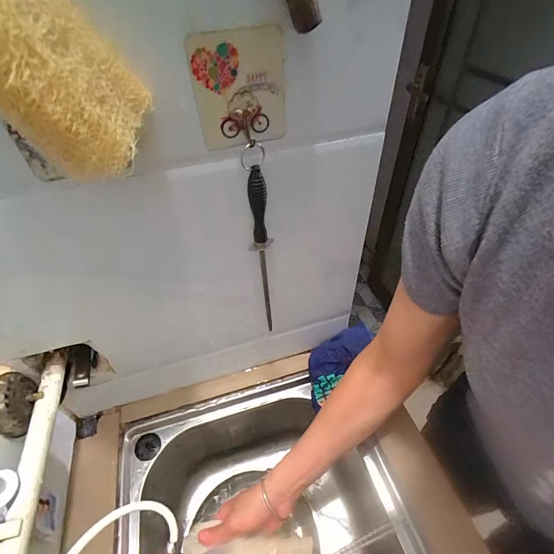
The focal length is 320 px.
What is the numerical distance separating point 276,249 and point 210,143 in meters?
0.154

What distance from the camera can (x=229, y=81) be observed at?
0.260 m

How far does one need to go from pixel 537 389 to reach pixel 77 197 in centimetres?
37.8

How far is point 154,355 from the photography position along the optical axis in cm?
47.5

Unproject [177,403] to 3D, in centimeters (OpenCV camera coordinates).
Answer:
(-16.4, 20.9, 53.8)

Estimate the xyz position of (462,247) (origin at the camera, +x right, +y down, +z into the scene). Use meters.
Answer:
(0.130, -0.021, 0.227)

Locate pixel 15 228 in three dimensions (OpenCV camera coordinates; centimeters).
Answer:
(-23.0, -4.3, 28.6)

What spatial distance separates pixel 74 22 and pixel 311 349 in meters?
0.518

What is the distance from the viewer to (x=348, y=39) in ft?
0.857

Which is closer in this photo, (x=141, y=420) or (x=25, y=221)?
(x=25, y=221)

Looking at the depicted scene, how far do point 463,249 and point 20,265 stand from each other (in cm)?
38.8

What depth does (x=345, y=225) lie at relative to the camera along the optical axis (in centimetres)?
40.6

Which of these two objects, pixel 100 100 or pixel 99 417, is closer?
pixel 100 100

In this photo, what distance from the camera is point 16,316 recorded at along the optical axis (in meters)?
0.356

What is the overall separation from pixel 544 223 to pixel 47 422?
1.667 feet

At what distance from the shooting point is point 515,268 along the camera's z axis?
8.20 inches

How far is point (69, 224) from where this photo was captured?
29.5 cm

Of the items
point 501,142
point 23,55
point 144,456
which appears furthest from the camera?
point 144,456

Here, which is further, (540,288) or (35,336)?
(35,336)

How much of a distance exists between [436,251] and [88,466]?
21.96 inches

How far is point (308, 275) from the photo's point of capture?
17.58 inches

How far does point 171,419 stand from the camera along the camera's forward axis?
530 millimetres

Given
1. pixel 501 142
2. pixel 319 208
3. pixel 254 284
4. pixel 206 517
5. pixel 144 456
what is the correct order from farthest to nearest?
pixel 206 517 → pixel 144 456 → pixel 254 284 → pixel 319 208 → pixel 501 142
